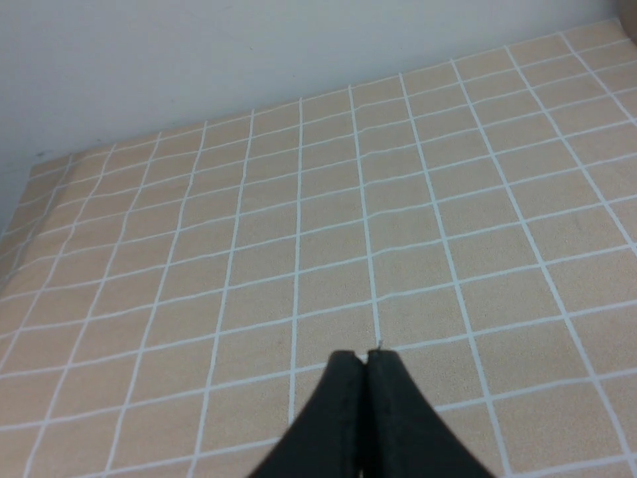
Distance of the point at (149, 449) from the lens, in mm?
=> Estimated at 305 mm.
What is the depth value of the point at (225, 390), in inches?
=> 12.6 in.
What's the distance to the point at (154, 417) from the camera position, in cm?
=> Roughly 31.9 cm.
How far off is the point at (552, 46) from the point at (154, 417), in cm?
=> Roughly 42.6 cm in a straight line.
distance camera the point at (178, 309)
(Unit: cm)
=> Depth: 38.1 cm.
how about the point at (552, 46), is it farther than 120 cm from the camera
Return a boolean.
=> False
